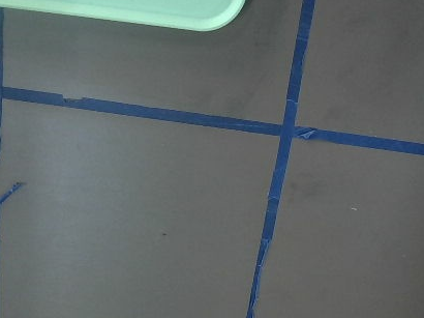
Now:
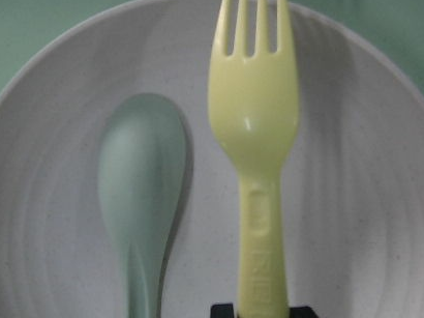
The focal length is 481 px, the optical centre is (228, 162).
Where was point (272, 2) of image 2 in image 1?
out of view
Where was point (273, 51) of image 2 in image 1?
out of view
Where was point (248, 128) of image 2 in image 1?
out of view
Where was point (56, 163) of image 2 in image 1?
out of view
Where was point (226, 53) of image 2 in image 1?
out of view
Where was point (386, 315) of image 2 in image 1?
out of view
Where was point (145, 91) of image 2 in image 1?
out of view
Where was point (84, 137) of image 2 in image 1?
out of view
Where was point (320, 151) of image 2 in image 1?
out of view
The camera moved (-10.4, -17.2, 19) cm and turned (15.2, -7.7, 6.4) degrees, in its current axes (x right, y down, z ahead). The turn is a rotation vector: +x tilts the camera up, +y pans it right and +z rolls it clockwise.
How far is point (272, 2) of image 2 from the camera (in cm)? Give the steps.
Match in image 1: out of view, so can't triangulate
Depth by eye ≈ 18.4 cm
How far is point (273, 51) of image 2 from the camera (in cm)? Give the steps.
Match in image 1: out of view, so can't triangulate
Depth by eye ≈ 17.8 cm
